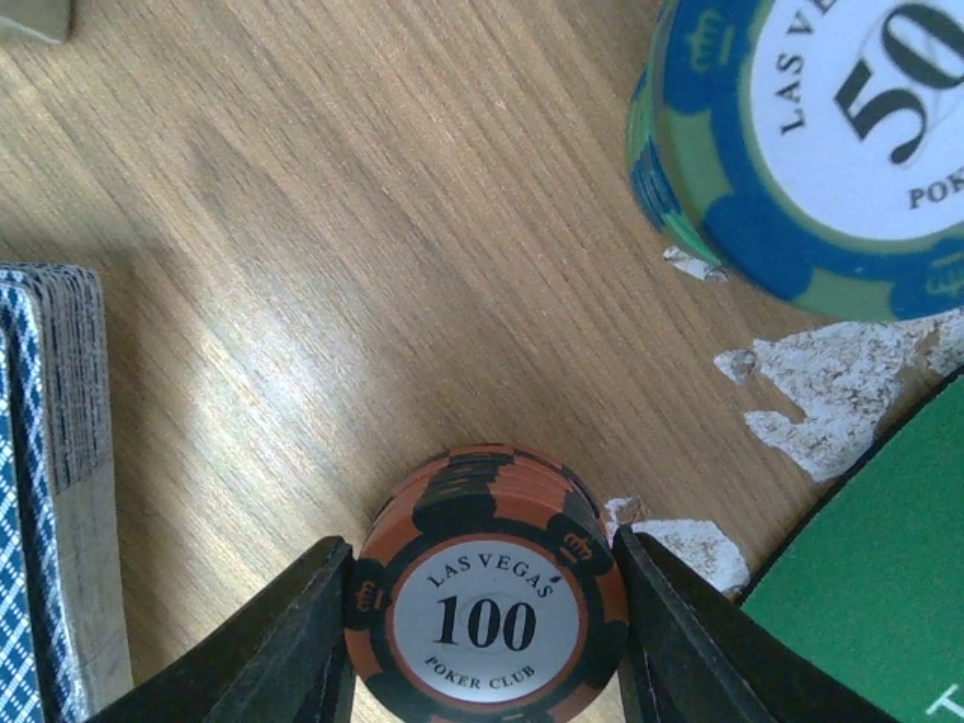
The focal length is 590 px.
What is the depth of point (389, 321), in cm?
9.6
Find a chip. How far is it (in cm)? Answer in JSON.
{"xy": [487, 595], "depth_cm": 8.2}
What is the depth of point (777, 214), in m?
0.050
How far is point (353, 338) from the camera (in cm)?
9.7
